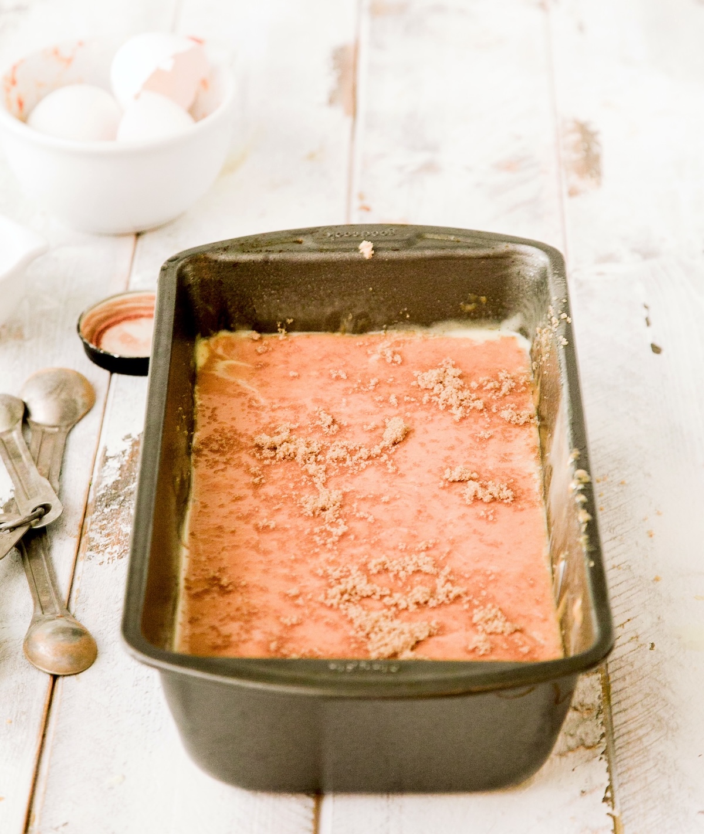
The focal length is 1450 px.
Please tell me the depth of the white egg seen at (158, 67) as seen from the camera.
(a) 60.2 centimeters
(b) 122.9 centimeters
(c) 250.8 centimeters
(a)
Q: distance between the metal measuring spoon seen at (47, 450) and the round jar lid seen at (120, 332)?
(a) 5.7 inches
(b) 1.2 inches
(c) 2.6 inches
(c)
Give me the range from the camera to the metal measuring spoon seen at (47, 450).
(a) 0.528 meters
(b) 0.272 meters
(a)
